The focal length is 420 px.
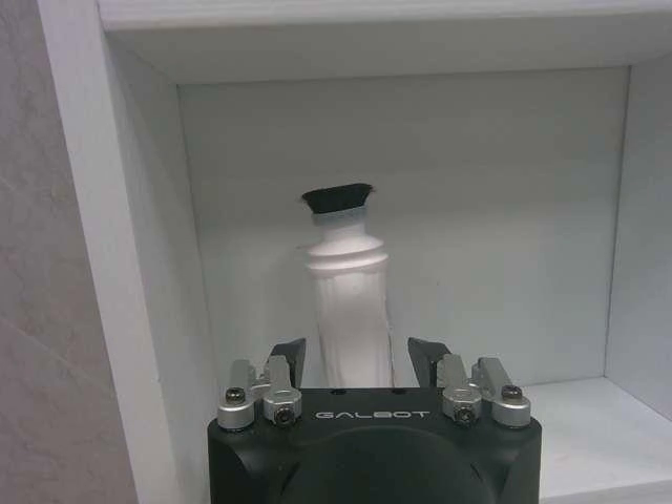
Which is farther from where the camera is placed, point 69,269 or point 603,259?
point 603,259

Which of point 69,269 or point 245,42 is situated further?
point 69,269

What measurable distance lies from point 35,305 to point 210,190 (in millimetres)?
124

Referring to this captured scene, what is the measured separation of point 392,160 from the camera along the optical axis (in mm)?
235

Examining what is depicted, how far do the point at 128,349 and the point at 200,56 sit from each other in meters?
0.12

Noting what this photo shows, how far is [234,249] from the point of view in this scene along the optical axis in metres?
0.23

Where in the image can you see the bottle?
(350,293)

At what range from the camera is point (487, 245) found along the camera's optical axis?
9.86 inches

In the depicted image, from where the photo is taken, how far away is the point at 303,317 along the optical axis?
9.73 inches

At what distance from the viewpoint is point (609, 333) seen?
0.27m

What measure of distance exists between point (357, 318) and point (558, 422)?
149 millimetres

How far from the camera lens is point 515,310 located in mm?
260

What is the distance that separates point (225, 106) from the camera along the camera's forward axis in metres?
0.22

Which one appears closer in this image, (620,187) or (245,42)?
(245,42)

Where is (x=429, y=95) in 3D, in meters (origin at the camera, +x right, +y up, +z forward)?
(0.051, 0.091, 0.229)

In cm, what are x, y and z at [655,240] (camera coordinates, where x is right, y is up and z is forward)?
(17.9, 0.9, 23.1)

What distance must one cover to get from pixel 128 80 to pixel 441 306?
7.87 inches

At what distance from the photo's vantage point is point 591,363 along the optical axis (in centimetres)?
27.4
